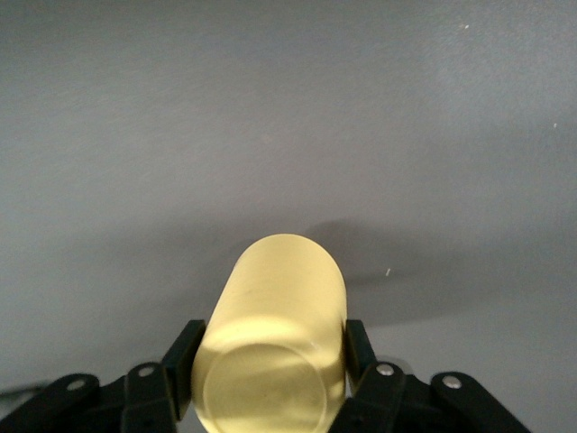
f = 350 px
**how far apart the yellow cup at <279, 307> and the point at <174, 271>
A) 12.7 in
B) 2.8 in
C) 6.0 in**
C

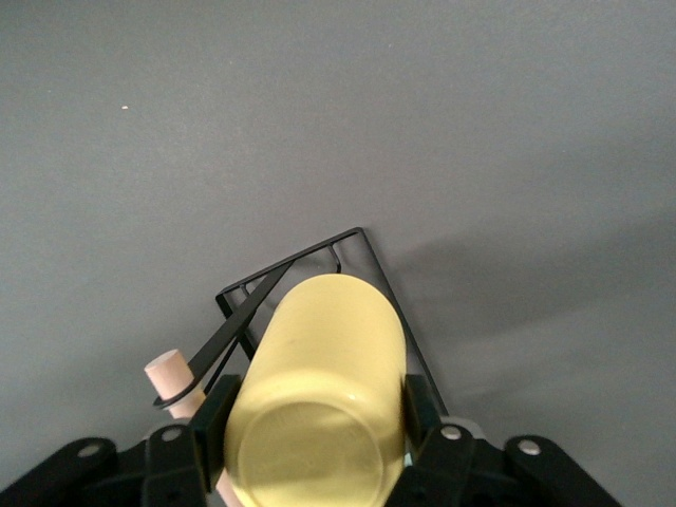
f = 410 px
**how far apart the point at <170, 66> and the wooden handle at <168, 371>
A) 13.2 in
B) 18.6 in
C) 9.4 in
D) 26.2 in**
C

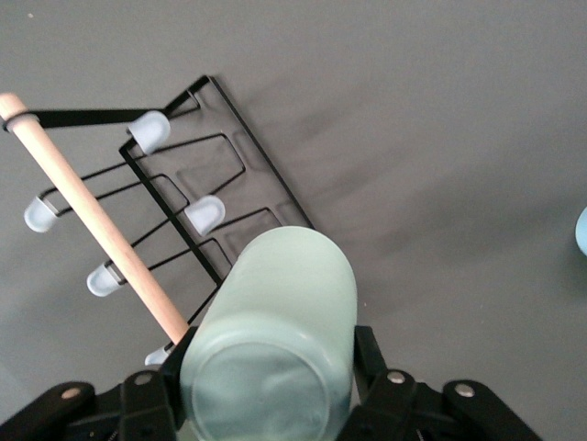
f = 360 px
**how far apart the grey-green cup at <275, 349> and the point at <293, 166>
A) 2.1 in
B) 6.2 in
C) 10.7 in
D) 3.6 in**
C

